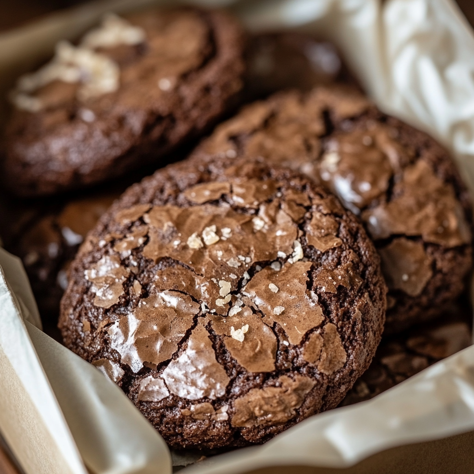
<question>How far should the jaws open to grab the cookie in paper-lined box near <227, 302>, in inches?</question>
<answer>Just about 3.3 inches.</answer>
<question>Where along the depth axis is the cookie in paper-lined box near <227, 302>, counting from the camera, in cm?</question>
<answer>Roughly 20.9 centimetres from the viewpoint.</answer>
